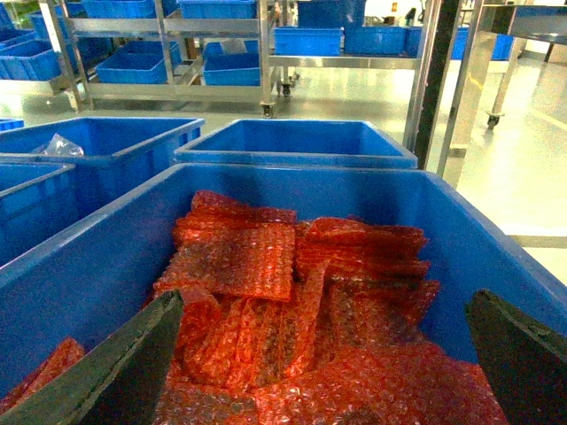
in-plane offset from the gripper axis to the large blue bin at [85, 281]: left 171 millimetres, then down 110 millimetres
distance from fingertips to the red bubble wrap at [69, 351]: 219 millimetres
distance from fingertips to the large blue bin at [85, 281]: 246 millimetres
